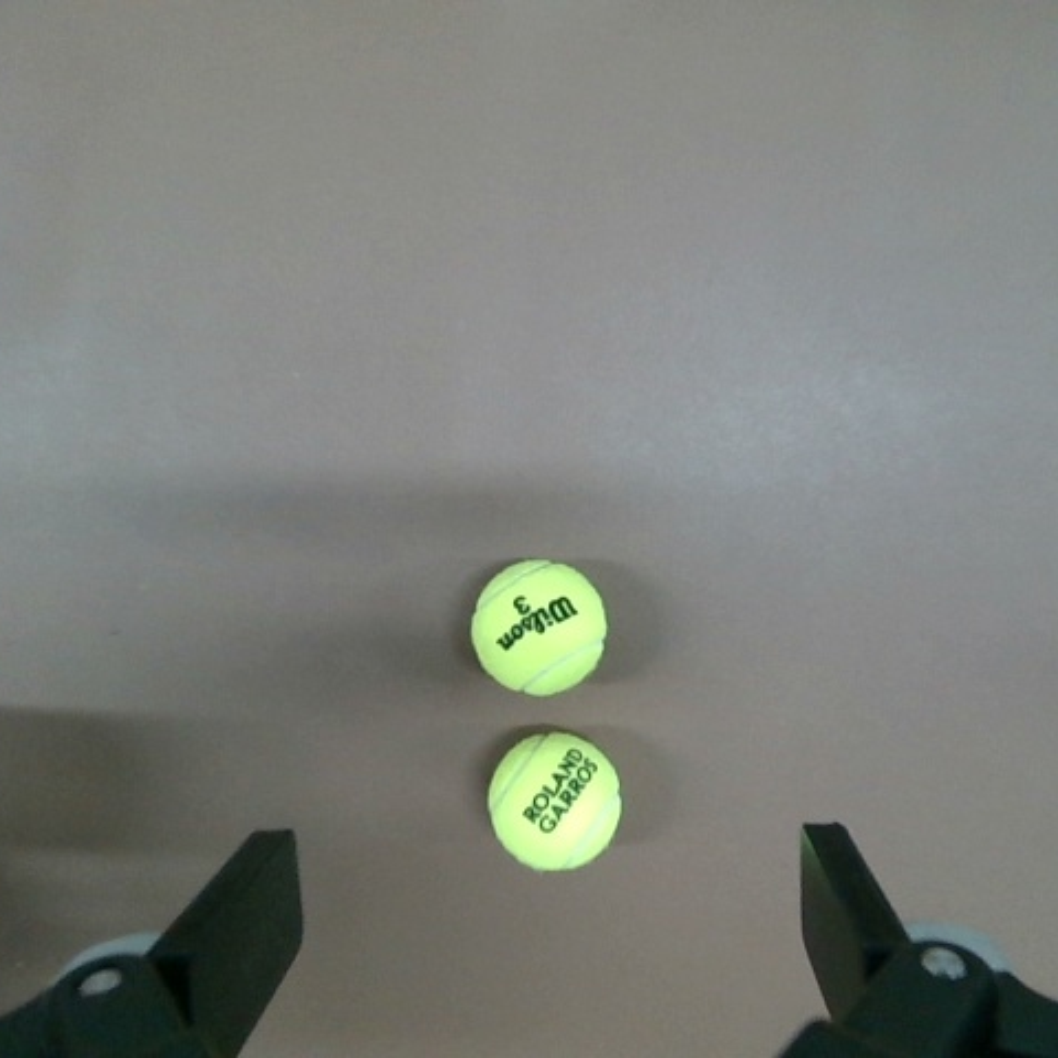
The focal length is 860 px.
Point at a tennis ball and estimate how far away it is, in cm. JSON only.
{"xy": [554, 792], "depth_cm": 42.4}
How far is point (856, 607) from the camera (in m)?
0.47
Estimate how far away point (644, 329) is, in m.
0.46
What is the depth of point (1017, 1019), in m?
0.10
